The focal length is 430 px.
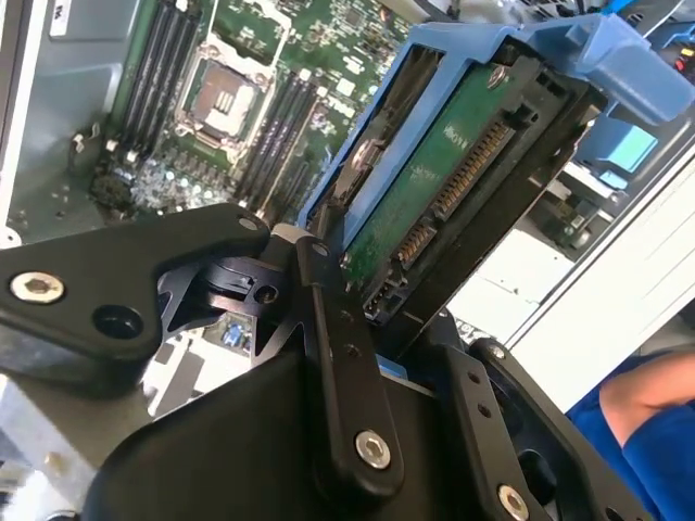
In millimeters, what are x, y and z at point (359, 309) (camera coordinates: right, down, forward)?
(3, 12, 99)

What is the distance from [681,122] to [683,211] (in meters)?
0.260

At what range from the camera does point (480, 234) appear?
10.6 centimetres

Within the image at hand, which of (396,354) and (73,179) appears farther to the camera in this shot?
(73,179)

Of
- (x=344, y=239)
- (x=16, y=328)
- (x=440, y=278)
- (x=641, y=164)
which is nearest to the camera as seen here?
(x=16, y=328)

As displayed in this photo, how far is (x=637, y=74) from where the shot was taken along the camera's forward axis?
0.261 feet

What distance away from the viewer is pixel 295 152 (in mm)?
440

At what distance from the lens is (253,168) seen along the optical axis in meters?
0.447

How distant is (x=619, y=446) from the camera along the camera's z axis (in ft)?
2.547

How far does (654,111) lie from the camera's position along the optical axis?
8.2 cm

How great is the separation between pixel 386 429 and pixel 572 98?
0.078 meters

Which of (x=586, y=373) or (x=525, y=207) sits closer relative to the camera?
(x=525, y=207)

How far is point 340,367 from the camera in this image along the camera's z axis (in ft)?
0.259

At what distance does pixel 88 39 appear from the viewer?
329mm

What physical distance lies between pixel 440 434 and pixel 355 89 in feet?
1.249

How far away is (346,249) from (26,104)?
0.272m

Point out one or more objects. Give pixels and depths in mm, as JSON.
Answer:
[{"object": "disk", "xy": [433, 195], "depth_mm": 108}]

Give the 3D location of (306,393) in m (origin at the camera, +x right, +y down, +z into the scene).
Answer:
(-0.007, 0.025, 0.079)
